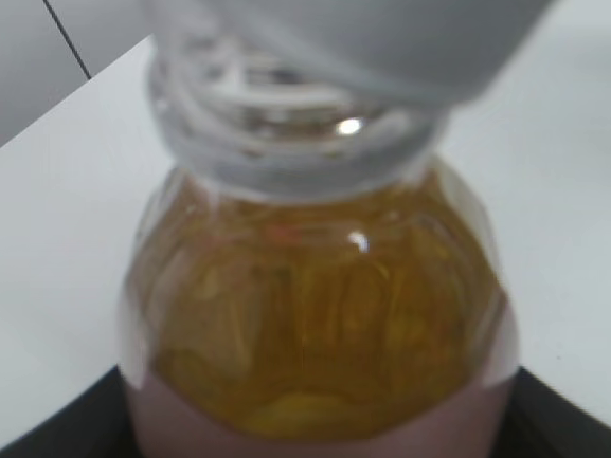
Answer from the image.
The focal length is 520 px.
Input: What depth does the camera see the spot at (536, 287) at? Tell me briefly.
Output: 26.3 centimeters, roughly.
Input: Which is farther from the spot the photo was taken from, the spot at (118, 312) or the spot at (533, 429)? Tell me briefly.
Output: Farther: the spot at (118, 312)
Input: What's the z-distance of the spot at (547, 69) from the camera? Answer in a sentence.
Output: I'd say 37.2 centimeters.
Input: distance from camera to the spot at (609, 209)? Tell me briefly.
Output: Roughly 28.4 centimeters from the viewpoint.
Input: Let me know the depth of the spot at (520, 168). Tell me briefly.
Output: 31.5 centimeters.
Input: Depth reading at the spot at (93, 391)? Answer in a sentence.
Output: It's 8.8 centimeters away.
